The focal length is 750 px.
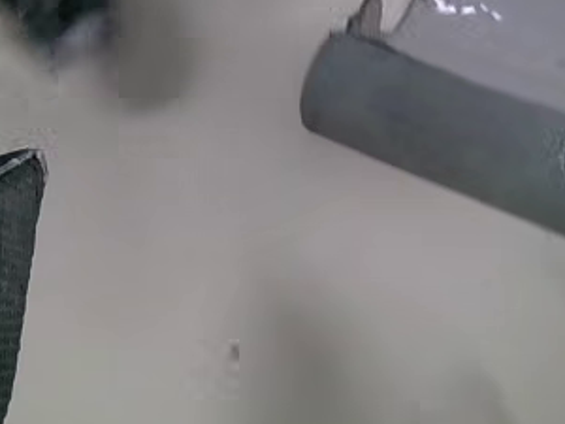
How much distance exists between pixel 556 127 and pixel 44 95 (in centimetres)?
16.4

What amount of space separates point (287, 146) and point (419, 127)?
0.04 meters

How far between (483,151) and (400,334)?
60 mm

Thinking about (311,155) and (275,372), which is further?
(311,155)

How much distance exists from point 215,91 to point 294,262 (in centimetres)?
7.8

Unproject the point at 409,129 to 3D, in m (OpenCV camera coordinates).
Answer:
(0.038, -0.025, 0.223)

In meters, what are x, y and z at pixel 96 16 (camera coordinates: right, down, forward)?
(-0.057, -0.060, 0.222)

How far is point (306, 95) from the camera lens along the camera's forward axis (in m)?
0.23

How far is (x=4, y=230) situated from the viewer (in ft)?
0.27

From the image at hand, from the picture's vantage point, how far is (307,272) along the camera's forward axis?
0.20 meters

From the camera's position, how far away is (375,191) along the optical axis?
0.744 ft

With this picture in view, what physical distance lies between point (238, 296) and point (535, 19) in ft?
0.54

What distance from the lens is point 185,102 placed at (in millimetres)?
251

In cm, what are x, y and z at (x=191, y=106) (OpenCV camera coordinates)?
(-3.1, -3.6, 24.9)

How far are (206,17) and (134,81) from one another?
4.6 centimetres

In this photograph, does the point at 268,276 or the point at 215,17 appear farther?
the point at 215,17

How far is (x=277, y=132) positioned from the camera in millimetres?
242

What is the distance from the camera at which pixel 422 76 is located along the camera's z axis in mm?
214

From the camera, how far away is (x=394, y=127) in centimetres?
22.5

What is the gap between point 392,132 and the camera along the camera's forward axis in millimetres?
226
